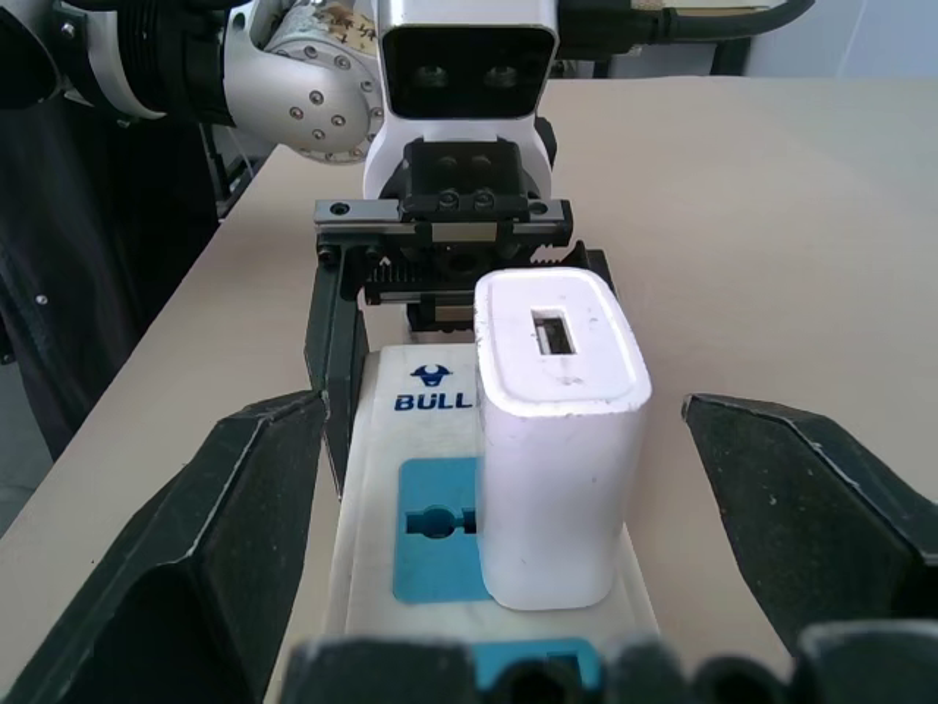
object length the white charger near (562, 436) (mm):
59
